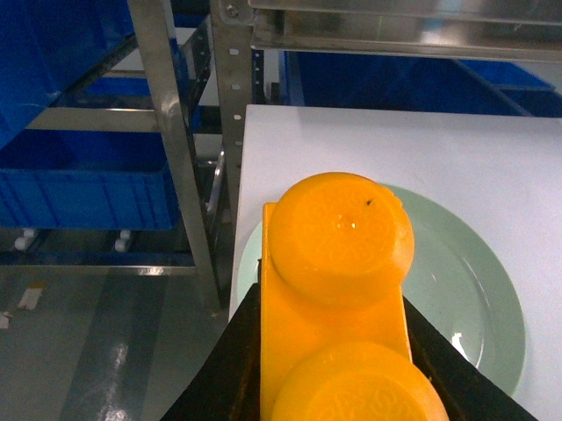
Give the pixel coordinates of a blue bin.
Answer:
[83,197]

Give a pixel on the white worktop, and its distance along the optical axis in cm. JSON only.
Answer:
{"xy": [368, 145], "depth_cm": 35.9}

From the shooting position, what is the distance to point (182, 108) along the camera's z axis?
1.586 feet

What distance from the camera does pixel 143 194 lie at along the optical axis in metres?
0.778

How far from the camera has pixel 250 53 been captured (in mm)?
452

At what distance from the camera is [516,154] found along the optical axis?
36.9 centimetres

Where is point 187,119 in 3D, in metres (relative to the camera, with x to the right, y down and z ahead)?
(-0.147, -0.145, 0.514)

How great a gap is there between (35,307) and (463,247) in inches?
45.33

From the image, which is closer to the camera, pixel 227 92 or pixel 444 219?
pixel 444 219

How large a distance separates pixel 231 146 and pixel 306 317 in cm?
52.0

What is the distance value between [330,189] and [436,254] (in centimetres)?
22.8

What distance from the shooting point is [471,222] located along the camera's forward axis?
30.2 cm

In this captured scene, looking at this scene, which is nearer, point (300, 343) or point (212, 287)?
point (300, 343)

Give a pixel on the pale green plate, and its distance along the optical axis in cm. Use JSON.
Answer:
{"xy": [479, 297], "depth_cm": 24.8}

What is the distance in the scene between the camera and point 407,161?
0.347 m

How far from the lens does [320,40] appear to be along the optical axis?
32.1cm

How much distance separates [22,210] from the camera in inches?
31.74

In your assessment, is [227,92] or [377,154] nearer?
[377,154]

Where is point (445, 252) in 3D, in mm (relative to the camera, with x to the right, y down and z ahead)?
(122, 26, 272)

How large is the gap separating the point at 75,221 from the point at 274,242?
915 mm

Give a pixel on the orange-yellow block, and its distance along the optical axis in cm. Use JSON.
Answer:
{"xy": [339, 297], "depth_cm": 6.5}
